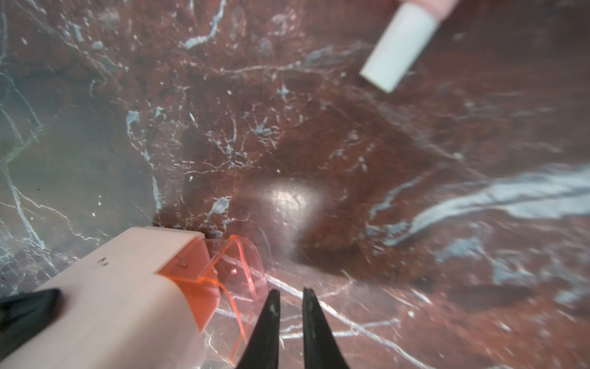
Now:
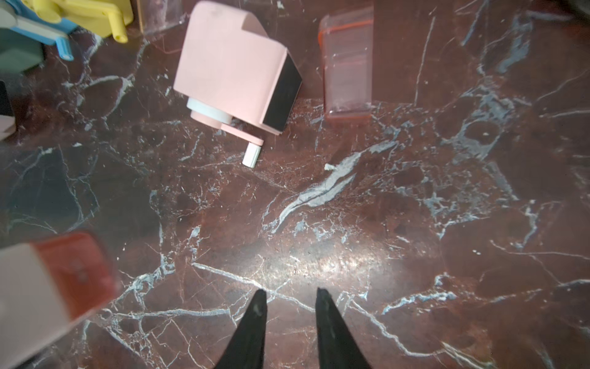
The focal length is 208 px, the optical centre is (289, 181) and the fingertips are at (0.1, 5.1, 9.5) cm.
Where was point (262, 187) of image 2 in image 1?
[391, 146]
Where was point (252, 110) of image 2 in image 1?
out of view
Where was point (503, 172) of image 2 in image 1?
out of view
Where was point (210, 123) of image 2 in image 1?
out of view
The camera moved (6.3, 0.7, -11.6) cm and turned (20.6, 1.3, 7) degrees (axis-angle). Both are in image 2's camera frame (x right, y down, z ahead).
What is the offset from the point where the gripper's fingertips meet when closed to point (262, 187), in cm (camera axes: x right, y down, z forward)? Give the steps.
Match in image 1: (391, 146)
Lens distortion: small
Corrected for the turn = (391, 146) rotated by (-20.6, -1.3, -7) degrees = (384, 210)
Parallax in x = 384 - 262 = 122 px
Pixels from centre = 384 - 289 = 95 px
Depth = (focal length * move right - pixels from centre * move ahead) / parallax = (208 * 6.3 - 95 * (-11.6)) / 122 = (1310.4 - (-1102)) / 122 = 2412.4 / 122 = 19.8 cm
Right of the camera = (x - centre x) * depth / focal length = (262 - 289) * 19.8 / 208 = -2.6 cm
Down from the camera = (y - centre y) * depth / focal length = (187 - 181) * 19.8 / 208 = 0.6 cm
From the fingertips = (right, down, depth) - fingertips = (-2.6, 0.6, 19.8) - (0.1, 5.1, 9.5) = (-2.7, -4.5, 10.3) cm
Would closing now pinch that exact spot? no
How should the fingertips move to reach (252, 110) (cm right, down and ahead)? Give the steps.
Match in image 1: out of view, so can't triangulate
Depth by eye ≈ 13.7 cm
Right of the camera ≈ -2.5 cm
Down from the camera ≈ -4.4 cm
From the fingertips = (right, down, depth) - fingertips = (-2.5, -4.4, 13.7) - (0.1, 5.1, 9.5) = (-2.6, -9.5, 4.2) cm
Would closing now pinch that exact spot? no
